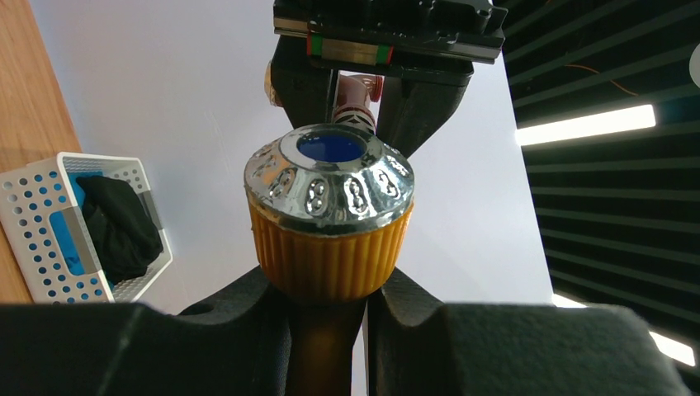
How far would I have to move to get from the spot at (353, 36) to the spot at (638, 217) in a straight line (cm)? 220.6 centimeters
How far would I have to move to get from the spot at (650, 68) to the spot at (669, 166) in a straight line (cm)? 44.7 centimeters
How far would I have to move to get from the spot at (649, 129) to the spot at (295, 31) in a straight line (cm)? 208.1 centimeters
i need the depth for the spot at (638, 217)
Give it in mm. 1762 millimeters
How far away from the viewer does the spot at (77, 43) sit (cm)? 64.8 centimeters
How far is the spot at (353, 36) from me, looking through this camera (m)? 0.119 meters
